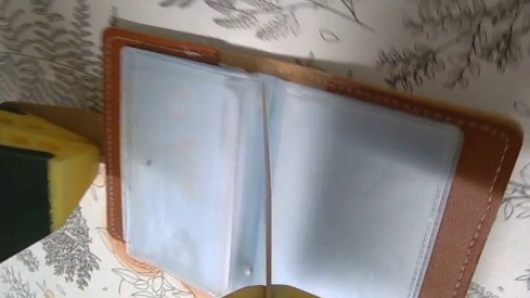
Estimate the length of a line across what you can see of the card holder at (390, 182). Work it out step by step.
Physical size: about 15.8 cm
Edges: (106, 139), (484, 239)
Apparent size = sqrt((484 - 106)^2 + (239 - 139)^2) = 391 px
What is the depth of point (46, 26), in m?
0.199
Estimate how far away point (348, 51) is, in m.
0.137
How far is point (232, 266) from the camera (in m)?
0.171
